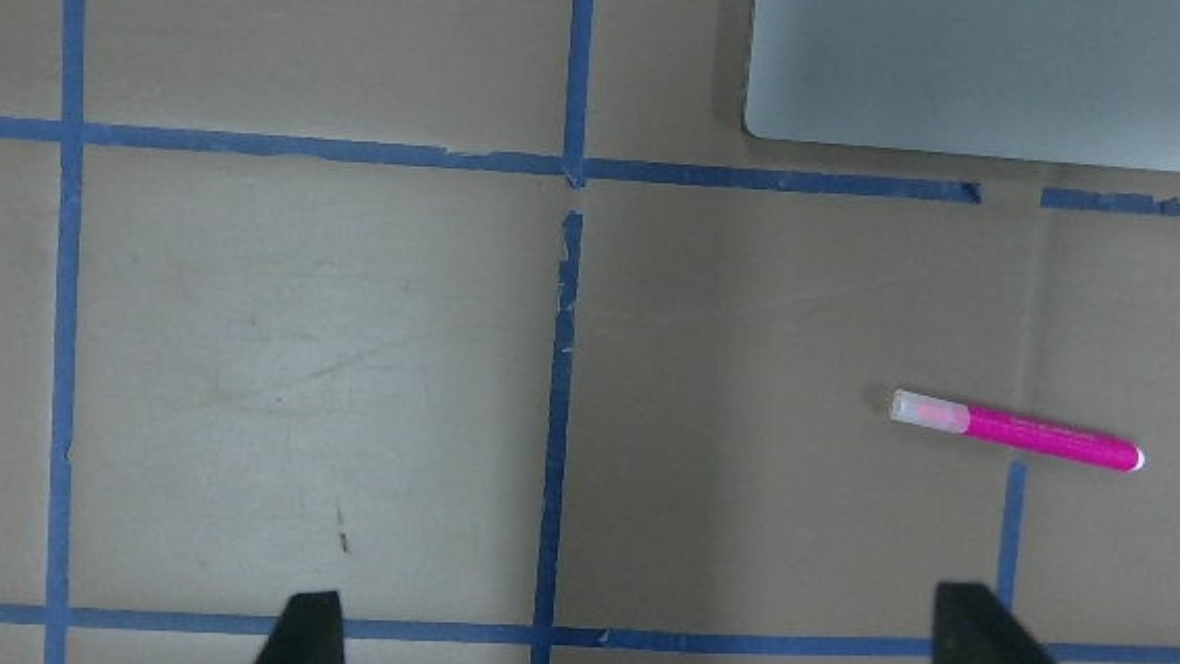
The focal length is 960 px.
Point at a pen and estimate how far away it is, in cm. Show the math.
Position in the image: (1014, 431)
Opposite edges: (891, 403), (1143, 460)
Span in pixels = √((1143 - 891)² + (460 - 403)²) = 258 px
Actual span ≈ 13.6 cm
Depth = focal length × actual span / span in pixels = 960 × 13.6 / 258 = 50.6 cm
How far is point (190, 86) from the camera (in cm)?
46.2
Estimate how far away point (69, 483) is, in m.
0.475
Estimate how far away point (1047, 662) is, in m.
0.120
